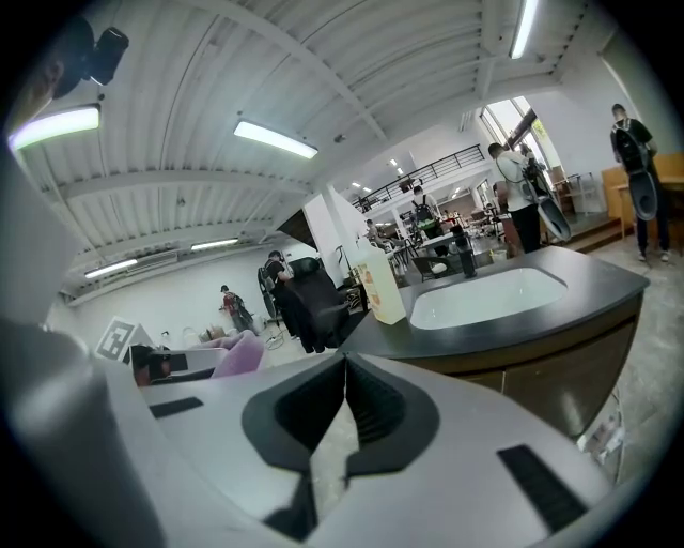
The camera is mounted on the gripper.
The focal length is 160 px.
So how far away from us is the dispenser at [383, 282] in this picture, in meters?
0.453 meters

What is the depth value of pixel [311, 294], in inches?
52.8 inches

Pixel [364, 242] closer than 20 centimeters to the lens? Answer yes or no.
No

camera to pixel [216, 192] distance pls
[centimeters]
221.0 centimeters

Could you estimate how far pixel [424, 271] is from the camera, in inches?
83.5 inches

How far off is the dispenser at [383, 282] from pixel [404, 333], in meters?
0.153 meters

